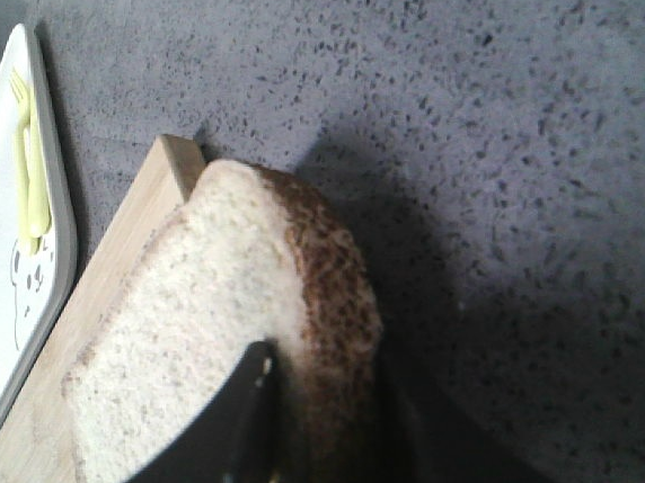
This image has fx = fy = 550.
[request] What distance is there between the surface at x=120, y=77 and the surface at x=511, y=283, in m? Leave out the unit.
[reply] 0.254
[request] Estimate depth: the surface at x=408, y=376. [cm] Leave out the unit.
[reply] 9.4
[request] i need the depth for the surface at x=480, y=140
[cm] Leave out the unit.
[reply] 12.7
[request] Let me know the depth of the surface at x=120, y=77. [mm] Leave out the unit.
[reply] 299
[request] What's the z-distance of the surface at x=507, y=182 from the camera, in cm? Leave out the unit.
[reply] 12.1
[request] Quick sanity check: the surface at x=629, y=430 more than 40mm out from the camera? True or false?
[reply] true
